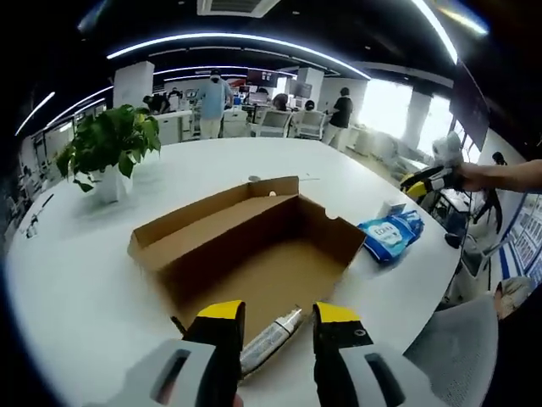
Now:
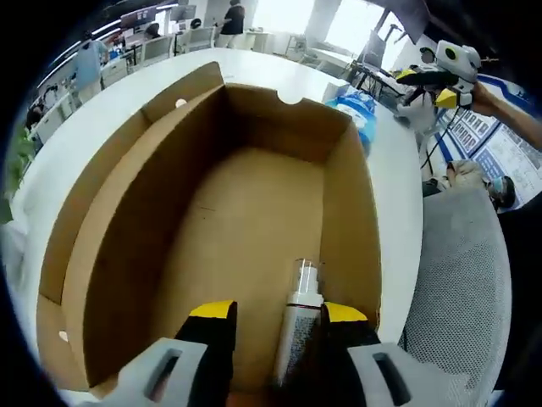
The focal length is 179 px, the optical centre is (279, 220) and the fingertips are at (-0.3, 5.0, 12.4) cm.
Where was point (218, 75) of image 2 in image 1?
[297, 187]
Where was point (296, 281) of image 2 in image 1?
[287, 314]
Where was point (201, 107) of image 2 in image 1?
[280, 206]
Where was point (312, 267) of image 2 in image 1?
[299, 312]
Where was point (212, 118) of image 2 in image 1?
[285, 213]
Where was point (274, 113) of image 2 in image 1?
[320, 222]
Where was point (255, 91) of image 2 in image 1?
[313, 205]
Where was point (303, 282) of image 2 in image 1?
[290, 316]
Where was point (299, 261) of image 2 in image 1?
[295, 308]
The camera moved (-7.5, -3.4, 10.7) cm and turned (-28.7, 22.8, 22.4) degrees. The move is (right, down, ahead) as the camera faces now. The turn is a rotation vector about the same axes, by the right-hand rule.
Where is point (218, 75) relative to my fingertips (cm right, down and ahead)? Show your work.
In image 1: (297, 187)
Lens distortion: too large to triangulate
Depth ≈ 14.4 cm
Right of the camera ≈ -6.9 cm
Down from the camera ≈ -16.6 cm
Offset = (right, down, depth) - fingertips = (-6.9, -16.6, 14.4) - (-0.3, 5.0, 12.4) = (-6.6, -21.6, 2.0) cm
Between the fingers? no
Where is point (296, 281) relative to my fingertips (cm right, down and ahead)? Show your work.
In image 1: (287, 314)
Lens distortion: too large to triangulate
Depth ≈ 14.3 cm
Right of the camera ≈ 1.5 cm
Down from the camera ≈ 5.0 cm
Offset = (right, down, depth) - fingertips = (1.5, 5.0, 14.3) - (-0.3, 5.0, 12.4) = (1.8, 0.0, 1.9) cm
Between the fingers? no
